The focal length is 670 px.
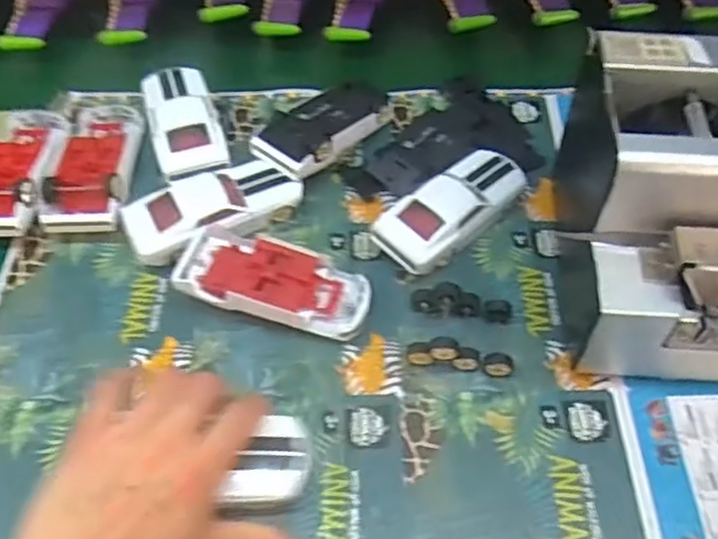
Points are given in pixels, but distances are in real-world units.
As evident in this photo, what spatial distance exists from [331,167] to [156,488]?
30.3 cm

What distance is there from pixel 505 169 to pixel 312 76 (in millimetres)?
275

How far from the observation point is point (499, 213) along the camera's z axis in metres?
0.534

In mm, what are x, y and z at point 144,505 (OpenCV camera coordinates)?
(-108, 119, 349)

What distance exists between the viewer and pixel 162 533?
13.69 inches

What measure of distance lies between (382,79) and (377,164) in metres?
0.185

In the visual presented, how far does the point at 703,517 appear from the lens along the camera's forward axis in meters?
0.389

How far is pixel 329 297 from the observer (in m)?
0.474

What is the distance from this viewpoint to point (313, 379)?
45.5 cm

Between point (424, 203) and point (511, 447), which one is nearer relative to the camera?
point (511, 447)

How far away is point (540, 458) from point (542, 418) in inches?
1.07

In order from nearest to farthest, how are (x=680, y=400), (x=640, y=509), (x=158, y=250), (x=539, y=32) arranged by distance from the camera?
(x=640, y=509) → (x=680, y=400) → (x=158, y=250) → (x=539, y=32)

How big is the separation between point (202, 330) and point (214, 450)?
12.0 centimetres

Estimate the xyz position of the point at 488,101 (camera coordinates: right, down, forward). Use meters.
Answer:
(0.118, -0.153, 0.609)

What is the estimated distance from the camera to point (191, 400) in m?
0.388

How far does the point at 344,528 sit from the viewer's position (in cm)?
39.7

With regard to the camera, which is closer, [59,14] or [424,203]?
[424,203]

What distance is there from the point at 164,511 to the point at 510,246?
306 mm

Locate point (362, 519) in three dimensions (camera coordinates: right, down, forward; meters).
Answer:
(0.002, 0.148, 0.400)

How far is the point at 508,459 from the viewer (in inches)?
16.36

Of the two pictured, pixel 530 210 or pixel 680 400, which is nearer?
pixel 680 400

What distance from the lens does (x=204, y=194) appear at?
508mm

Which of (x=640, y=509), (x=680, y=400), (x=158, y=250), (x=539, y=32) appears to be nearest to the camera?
(x=640, y=509)
